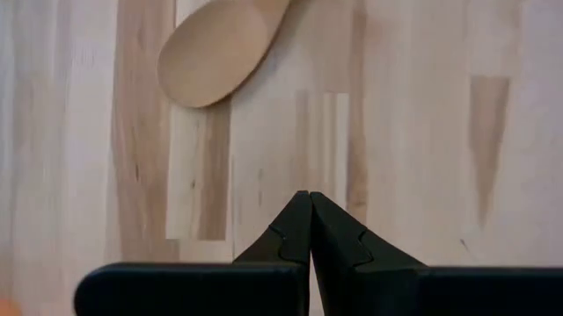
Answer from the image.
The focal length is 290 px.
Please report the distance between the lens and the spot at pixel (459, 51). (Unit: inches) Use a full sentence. The spot at pixel (459, 51) lies at roughly 8.4 in from the camera.
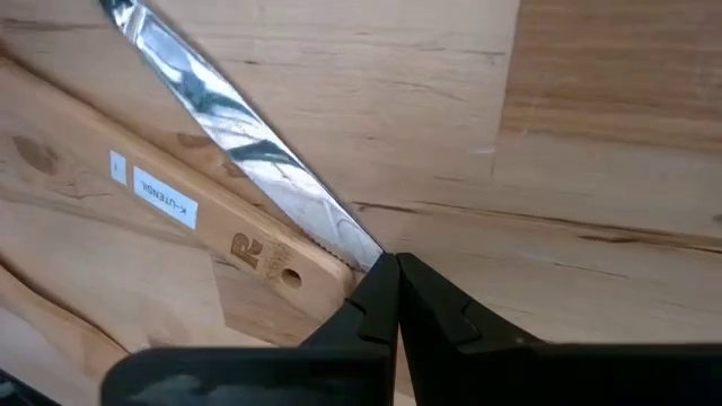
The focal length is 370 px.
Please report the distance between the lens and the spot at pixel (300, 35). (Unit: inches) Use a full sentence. The spot at pixel (300, 35) lies at roughly 3.2 in from the camera.
